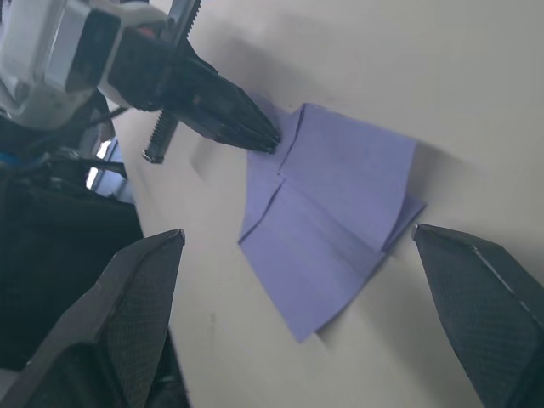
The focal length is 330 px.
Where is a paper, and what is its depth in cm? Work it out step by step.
Location: (329, 204)
Endpoints: (320, 328), (342, 116)
Span in pixels = sqrt((342 - 320)^2 + (328 - 116)^2) = 213 px
Actual span: about 10.0 cm
Distance from the camera = focal length * actual span / span in pixels = 330 * 10.0 / 213 = 15.5 cm
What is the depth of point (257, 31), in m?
0.24
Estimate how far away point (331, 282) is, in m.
0.15
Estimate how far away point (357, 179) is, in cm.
14.6
